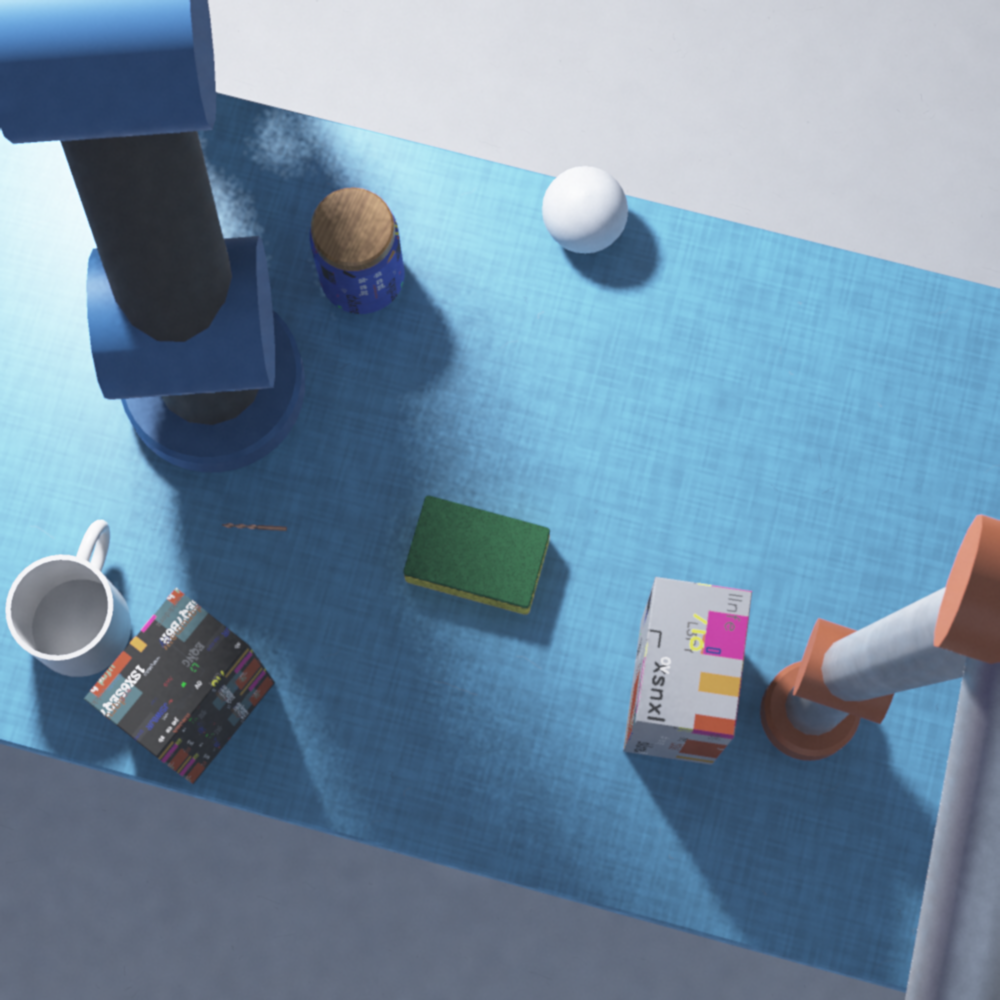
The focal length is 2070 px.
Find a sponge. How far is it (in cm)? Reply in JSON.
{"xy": [476, 554], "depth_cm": 154.9}
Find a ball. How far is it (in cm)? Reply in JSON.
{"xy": [585, 209], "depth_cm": 158.0}
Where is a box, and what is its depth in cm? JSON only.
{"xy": [688, 671], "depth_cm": 139.6}
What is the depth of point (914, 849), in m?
1.53
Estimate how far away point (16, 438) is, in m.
1.60
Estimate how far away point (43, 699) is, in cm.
155.6
